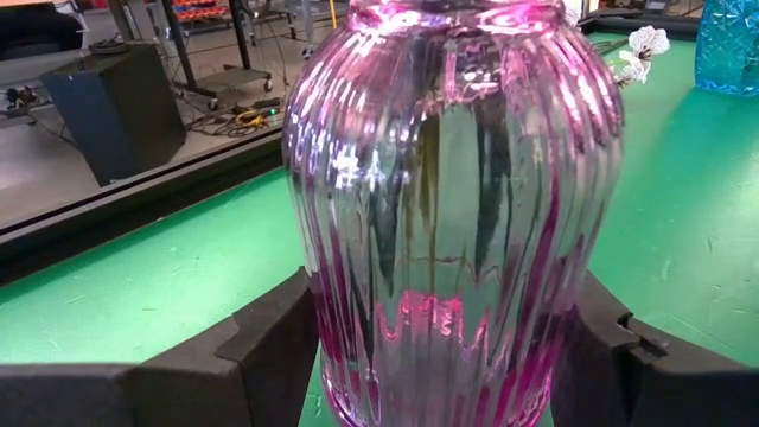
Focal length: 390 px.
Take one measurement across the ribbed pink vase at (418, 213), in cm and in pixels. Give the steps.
Real size ≈ 5.5 cm
Opposite edges: (298, 213), (603, 213)
Apparent size = 603 - 298 = 305 px
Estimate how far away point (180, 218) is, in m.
0.20
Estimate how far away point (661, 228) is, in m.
0.17
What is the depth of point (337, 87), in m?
0.07
